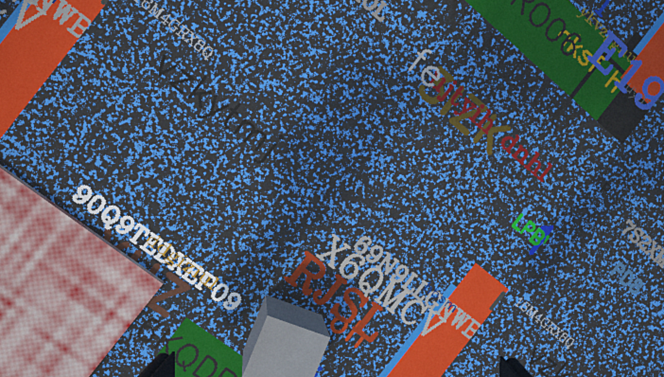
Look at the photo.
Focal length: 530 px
the spot at pixel (75, 118) depth estimate	7.1 inches
the cube at (285, 347) depth estimate	6.9 inches
the spot at pixel (243, 296) depth estimate	7.7 inches
the spot at pixel (355, 356) depth estimate	8.0 inches
the spot at pixel (277, 109) depth estimate	7.5 inches
the spot at pixel (103, 325) depth estimate	7.3 inches
the cube at (285, 347) to the spot at pixel (243, 296) straight line	1.1 inches
the spot at pixel (387, 52) depth value	7.6 inches
